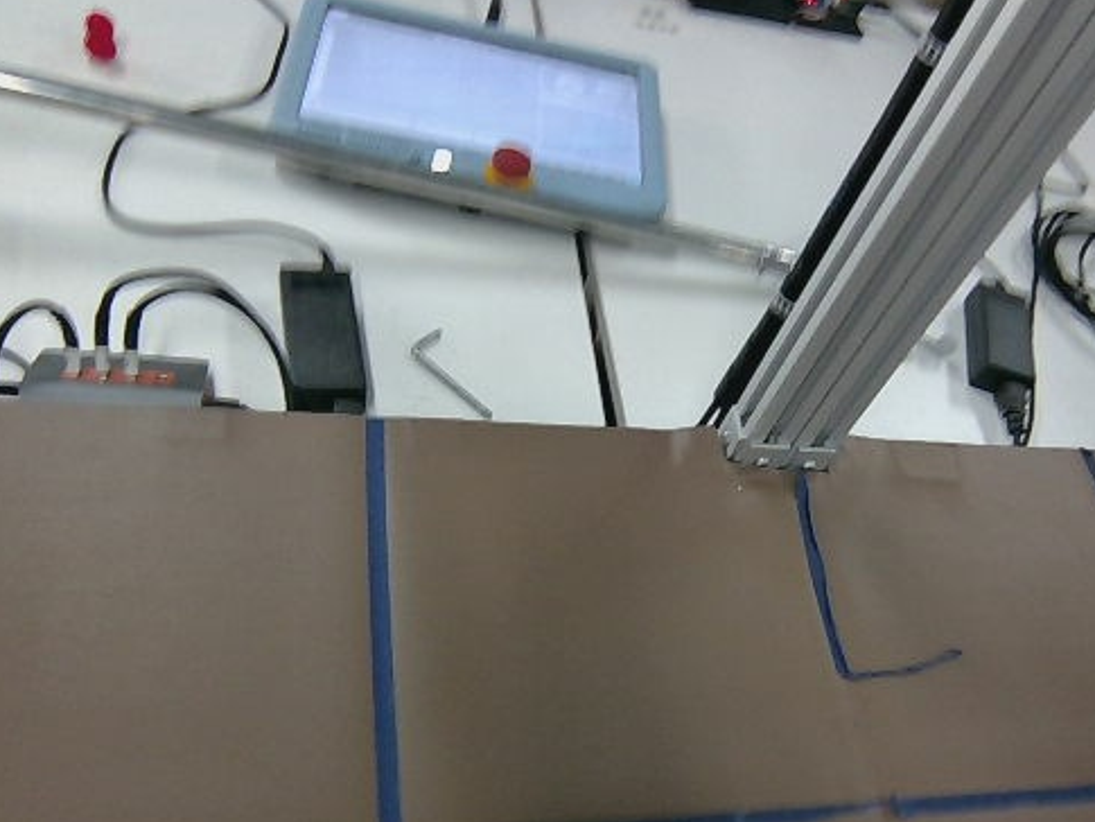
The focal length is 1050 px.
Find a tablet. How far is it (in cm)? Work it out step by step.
Location: (448, 102)
Edge pixels: (285, 66), (662, 147)
Span in pixels = √((662 - 285)² + (147 - 66)²) = 386 px
Actual span ≈ 29.2 cm
Depth = focal length × actual span / span in pixels = 1050 × 29.2 / 386 = 79.4 cm
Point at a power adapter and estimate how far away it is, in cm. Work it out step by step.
Location: (994, 317)
Edge pixels: (970, 364), (1033, 360)
Span in pixels = √((1033 - 970)² + (364 - 360)²) = 63 px
Actual span ≈ 5.0 cm
Depth = focal length × actual span / span in pixels = 1050 × 5.0 / 63 = 83.3 cm
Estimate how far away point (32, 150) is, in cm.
69.6
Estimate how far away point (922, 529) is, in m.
0.646
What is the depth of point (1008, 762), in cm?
57.5
